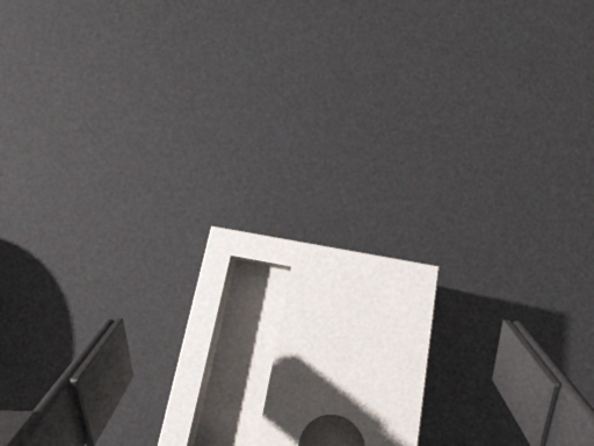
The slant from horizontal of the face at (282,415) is 0 deg.
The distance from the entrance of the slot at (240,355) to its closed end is 0.01 m.
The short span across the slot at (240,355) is 0.02 m.
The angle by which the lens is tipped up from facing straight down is 14 deg.
